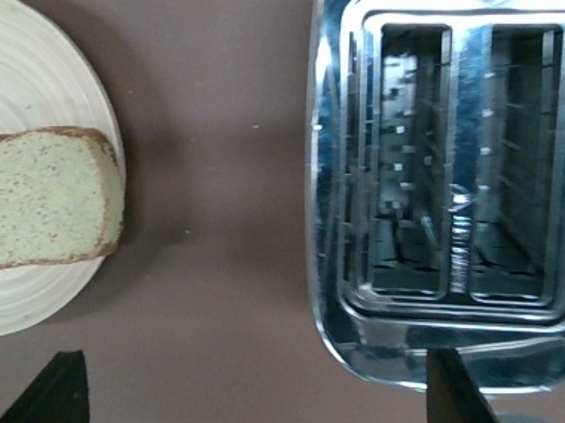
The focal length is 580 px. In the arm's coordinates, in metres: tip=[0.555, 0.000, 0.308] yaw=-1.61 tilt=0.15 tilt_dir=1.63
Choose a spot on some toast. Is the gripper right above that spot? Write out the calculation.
Toast: at (46, 195)
Spot straight below the gripper: (310, 229)
Gap right in the picture: about -0.232 m
Gap up in the picture: about -0.015 m (as if seen from straight overhead; perspective puts the point's pixel above the landing spot)
Picture right, in the arm's axes = (cos(yaw), sin(yaw)) = (cos(-1.61), sin(-1.61)) = (-0.039, -0.999)
Picture up, in the arm's axes = (-sin(yaw), cos(yaw)) = (0.999, -0.039)
Move = gap right * picture right + gap up * picture up = -0.232 * (-0.039, -0.999) + (-0.015) * (0.999, -0.039) = (-0.006, 0.232) m
Goal = tip + move = (0.555, 0.000) + (-0.006, 0.232) = (0.549, 0.232) m
Length of the move = sqrt((-0.006)^2 + 0.232^2) = 0.232 m
Lined up (within 0.02 m)? 0.232 >= 0.02, so no
